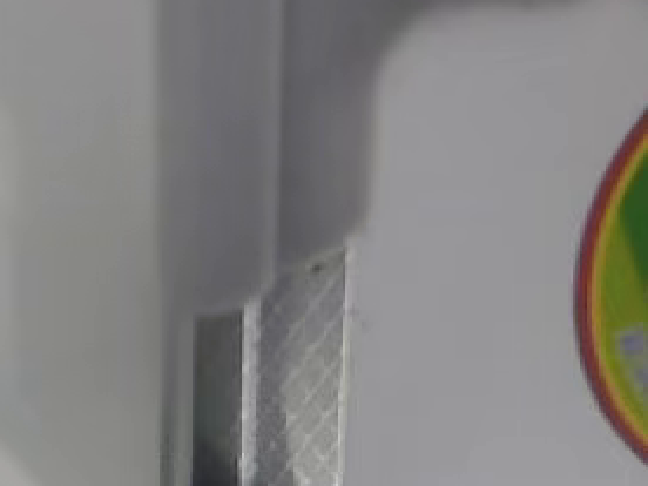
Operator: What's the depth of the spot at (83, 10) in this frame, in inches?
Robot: 4.3 in.
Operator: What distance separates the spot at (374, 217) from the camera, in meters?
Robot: 0.118 m.
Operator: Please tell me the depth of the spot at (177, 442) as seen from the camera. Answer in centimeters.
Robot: 12.0 cm.
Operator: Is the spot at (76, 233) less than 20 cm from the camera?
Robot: Yes.
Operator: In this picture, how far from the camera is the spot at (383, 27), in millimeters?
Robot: 113 mm.
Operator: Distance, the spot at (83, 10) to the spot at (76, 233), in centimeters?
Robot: 2.2 cm.
